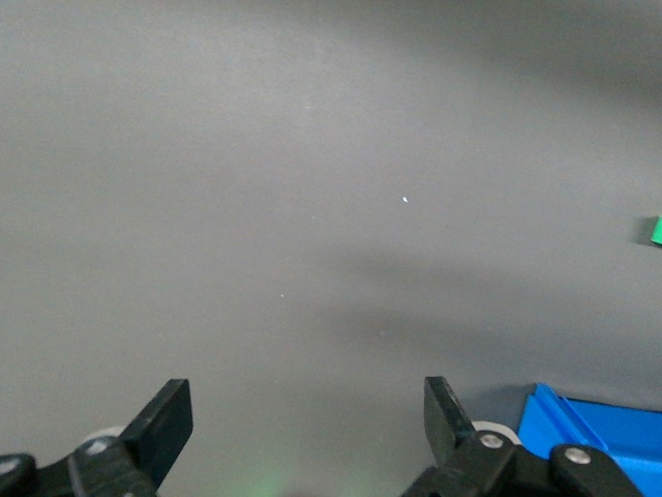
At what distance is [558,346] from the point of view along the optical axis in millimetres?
590

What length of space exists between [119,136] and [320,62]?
28.9 centimetres

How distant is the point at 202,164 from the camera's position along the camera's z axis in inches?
21.67

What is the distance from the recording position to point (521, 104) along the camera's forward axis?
521mm

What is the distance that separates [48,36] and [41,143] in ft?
0.448

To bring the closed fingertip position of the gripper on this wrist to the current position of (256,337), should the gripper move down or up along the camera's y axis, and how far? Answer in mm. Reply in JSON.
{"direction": "down", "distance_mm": 65}

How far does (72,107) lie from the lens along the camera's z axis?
53.6cm

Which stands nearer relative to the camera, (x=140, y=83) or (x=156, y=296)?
(x=140, y=83)

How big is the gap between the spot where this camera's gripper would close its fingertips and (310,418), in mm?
507

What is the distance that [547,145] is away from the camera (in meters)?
0.532

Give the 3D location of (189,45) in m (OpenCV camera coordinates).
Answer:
(-0.186, -0.267, 0.512)

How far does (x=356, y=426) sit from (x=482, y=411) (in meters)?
0.197

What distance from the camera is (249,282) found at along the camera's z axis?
1.922ft

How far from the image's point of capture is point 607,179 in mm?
537

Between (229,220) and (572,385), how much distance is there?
56.6 centimetres

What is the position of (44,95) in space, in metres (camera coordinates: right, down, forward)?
(-0.387, -0.210, 0.532)

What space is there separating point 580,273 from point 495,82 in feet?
0.960

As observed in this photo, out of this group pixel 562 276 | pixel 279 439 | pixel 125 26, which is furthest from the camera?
pixel 279 439

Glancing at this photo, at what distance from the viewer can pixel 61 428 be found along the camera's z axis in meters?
0.647

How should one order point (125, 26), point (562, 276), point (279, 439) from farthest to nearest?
point (279, 439) → point (562, 276) → point (125, 26)

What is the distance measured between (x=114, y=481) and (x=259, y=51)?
0.528m

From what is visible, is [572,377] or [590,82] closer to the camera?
[590,82]

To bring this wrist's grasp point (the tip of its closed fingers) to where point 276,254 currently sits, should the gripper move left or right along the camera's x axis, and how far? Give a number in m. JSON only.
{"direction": "left", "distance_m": 0.072}

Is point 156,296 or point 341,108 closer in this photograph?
point 341,108

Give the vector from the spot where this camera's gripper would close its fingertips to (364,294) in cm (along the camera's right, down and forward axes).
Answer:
(5.4, -0.2, 42.0)

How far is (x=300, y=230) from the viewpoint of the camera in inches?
22.26

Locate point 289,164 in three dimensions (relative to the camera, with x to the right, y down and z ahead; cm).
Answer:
(-6.1, -12.1, 54.5)
